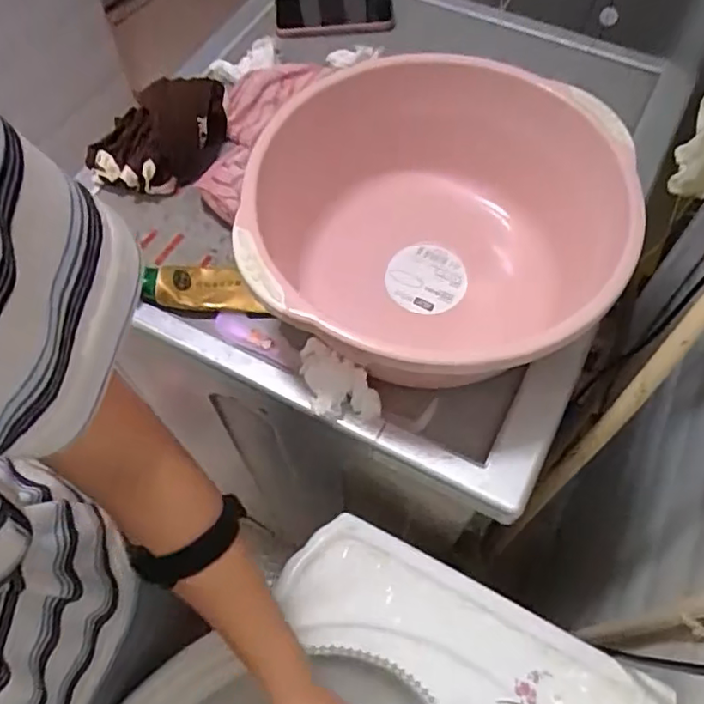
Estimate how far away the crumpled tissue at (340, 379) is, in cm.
52.5
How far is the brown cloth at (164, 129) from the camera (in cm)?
63.8
